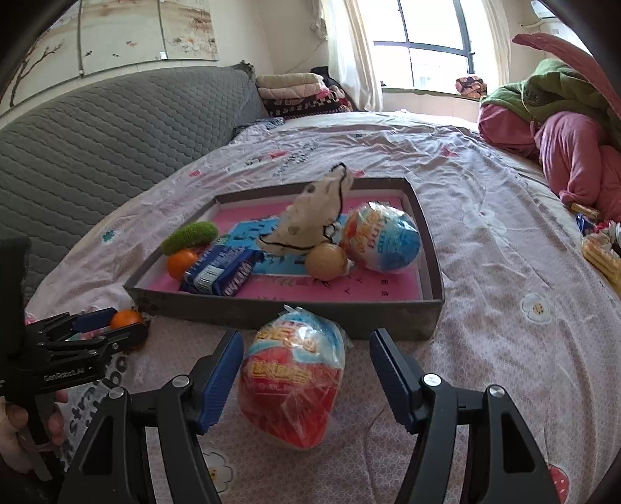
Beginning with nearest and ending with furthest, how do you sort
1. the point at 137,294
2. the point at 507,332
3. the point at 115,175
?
1. the point at 507,332
2. the point at 137,294
3. the point at 115,175

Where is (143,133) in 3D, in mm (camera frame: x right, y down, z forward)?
(-662, -555, 666)

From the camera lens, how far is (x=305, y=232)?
19.0 cm

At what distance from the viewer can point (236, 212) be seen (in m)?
0.362

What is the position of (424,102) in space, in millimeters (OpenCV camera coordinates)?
(1308, -1904, 1944)

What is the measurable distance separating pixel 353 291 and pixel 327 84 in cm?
217.4

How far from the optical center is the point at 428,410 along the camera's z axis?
61 millimetres

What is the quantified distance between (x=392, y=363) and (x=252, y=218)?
0.296 meters

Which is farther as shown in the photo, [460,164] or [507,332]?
[460,164]

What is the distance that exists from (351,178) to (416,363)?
16.0 centimetres

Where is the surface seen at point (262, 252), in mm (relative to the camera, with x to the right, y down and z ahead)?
(-44, -18, 223)

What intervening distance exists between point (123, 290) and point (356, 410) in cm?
31.9

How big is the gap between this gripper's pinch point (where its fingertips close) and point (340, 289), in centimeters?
7.0

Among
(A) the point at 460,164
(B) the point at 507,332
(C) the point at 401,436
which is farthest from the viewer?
(A) the point at 460,164

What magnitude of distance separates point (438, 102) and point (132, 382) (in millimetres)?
3111

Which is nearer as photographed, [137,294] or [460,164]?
[137,294]

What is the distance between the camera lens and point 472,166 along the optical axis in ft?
1.213

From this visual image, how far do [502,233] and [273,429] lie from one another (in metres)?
0.306

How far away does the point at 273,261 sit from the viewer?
238 mm

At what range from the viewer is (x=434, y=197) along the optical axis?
298mm

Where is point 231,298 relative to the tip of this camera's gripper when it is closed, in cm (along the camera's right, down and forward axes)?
(-5.4, -1.7, 3.1)

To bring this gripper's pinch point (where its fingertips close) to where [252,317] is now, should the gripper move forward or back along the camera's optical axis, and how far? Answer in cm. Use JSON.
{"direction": "forward", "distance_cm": 3.9}

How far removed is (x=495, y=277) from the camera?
0.170 meters

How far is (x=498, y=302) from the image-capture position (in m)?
0.152

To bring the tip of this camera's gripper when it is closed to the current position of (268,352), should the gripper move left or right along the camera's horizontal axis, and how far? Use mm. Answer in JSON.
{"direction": "left", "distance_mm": 19}

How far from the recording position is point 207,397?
6.8 cm

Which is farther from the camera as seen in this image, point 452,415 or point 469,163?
point 469,163
